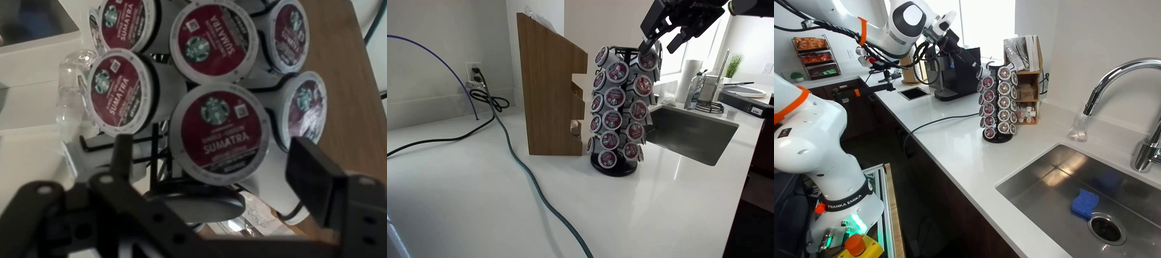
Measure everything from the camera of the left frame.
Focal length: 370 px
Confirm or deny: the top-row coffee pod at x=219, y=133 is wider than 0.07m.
No

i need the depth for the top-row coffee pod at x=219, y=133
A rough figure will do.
About 7in.

